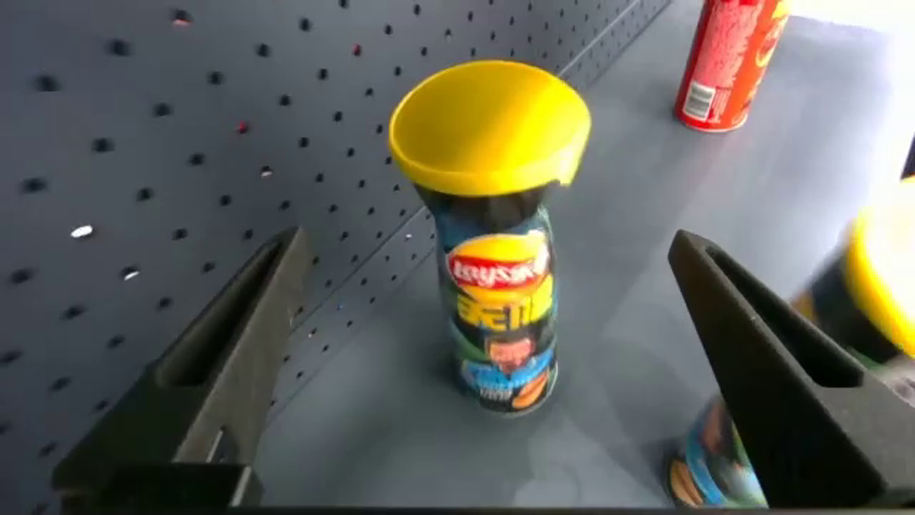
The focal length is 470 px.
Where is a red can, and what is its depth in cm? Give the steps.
Location: (741, 23)
Edges: (690, 50), (763, 71)
Apparent size = sqrt((763 - 690)**2 + (71 - 50)**2) = 76 px
Actual size ~ 6.2 cm
Depth = focal length * actual size / apparent size = 470 * 6.2 / 76 = 38.3 cm
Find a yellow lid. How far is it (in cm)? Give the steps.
Location: (491, 122)
Edges: (391, 128), (589, 128)
Apparent size = 589 - 391 = 198 px
Actual size ~ 6.8 cm
Depth = focal length * actual size / apparent size = 470 * 6.8 / 198 = 16.1 cm
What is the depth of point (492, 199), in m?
0.154
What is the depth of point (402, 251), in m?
0.375
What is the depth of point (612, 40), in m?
0.533
